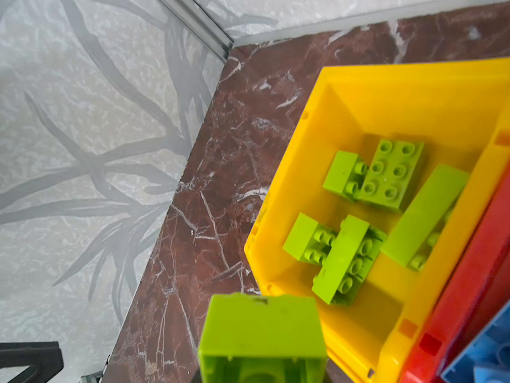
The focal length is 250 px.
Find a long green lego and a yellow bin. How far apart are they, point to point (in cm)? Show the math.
Long green lego: pixel (346, 265), depth ≈ 18.4 cm
Yellow bin: pixel (462, 107), depth ≈ 13.9 cm
Difference in the image plane ≈ 10.2 cm
Depth difference = 18.4 - 13.9 = 4.5 cm
Total distance = √(difference in the image plane² + depth difference²) = √(10.2² + 4.5²) = 11.1 cm
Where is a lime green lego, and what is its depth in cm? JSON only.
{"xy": [408, 245], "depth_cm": 16.2}
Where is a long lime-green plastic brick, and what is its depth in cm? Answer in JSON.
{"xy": [396, 165], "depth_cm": 18.6}
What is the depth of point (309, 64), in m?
0.304
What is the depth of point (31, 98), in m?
0.363
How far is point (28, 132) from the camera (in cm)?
37.4
